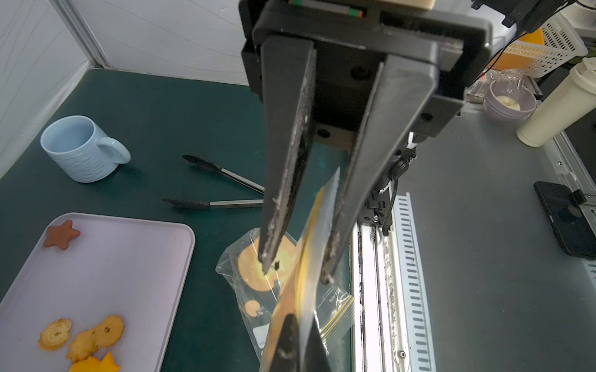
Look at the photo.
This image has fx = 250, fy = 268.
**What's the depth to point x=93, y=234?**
18.0 inches.

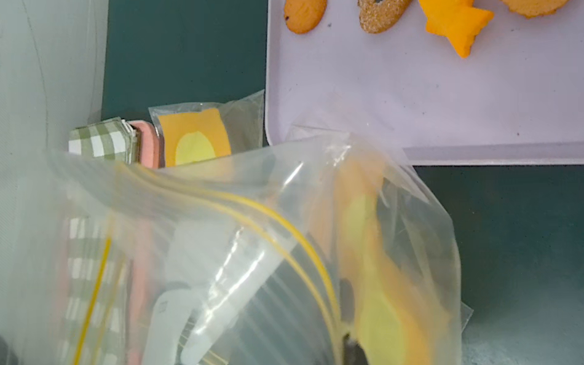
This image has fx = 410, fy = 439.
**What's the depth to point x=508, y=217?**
8.6 inches.

